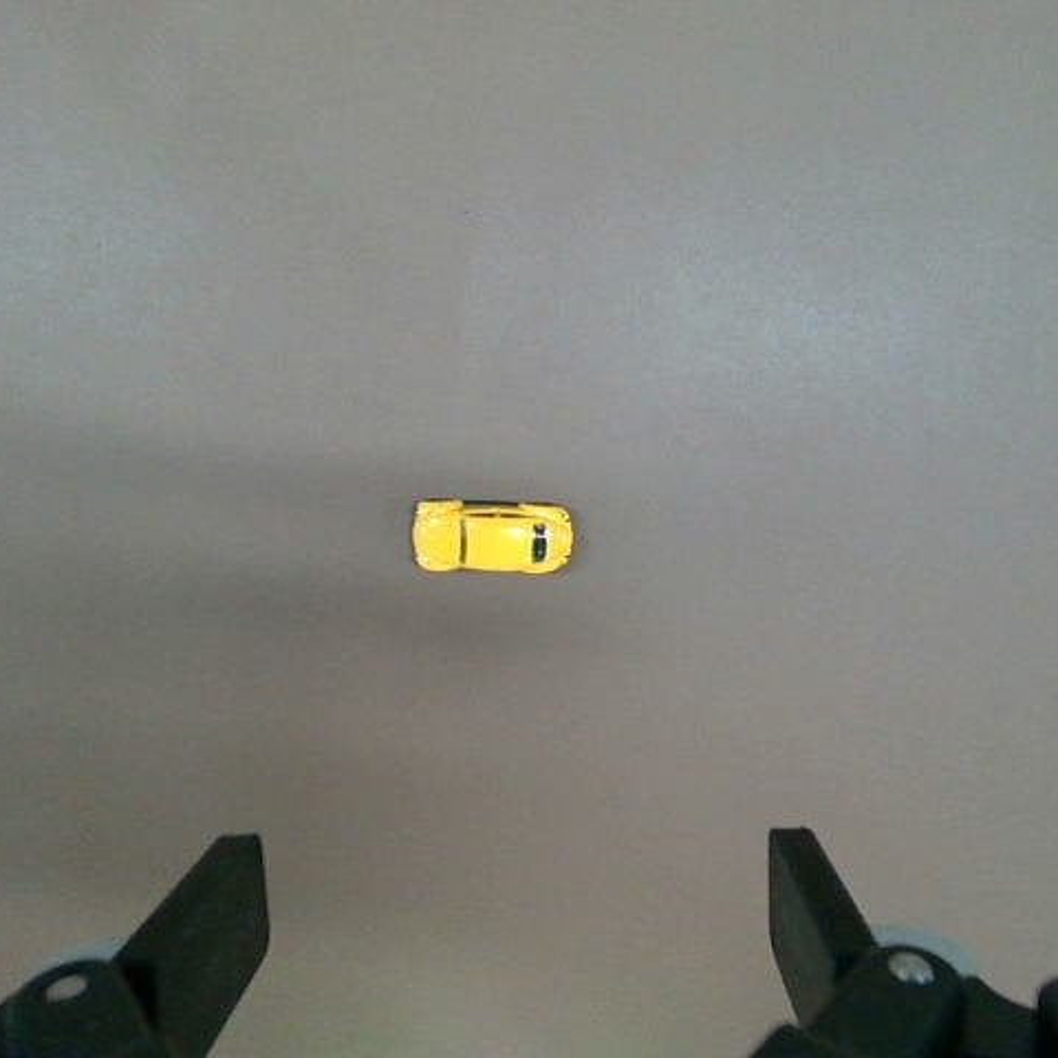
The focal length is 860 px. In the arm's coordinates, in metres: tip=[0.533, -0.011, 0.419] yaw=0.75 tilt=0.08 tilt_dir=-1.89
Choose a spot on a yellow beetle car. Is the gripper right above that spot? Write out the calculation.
Yellow beetle car: pixel (461, 534)
Spot straight below the gripper: (596, 524)
Gap right in the image ≈ -0.084 m
Gap up in the image ≈ 0.001 m
Image right, in the arm's axes = (cos(yaw), sin(yaw)) = (cos(0.75), sin(0.75)) = (0.732, 0.682)
Image up, in the arm's axes = (-sin(yaw), cos(yaw)) = (-0.682, 0.732)
Move = gap right × image right + gap up × image up = -0.084 × (0.732, 0.682) + 0.001 × (-0.682, 0.732) = (-0.062, -0.057) m
Goal = tip + move = (0.533, -0.011) + (-0.062, -0.057) = (0.471, -0.068) m
Length of the move = √((-0.062)² + (-0.057)²) = 0.084 m
Lined up (within 0.02 m)? 0.084 ≥ 0.02, so no
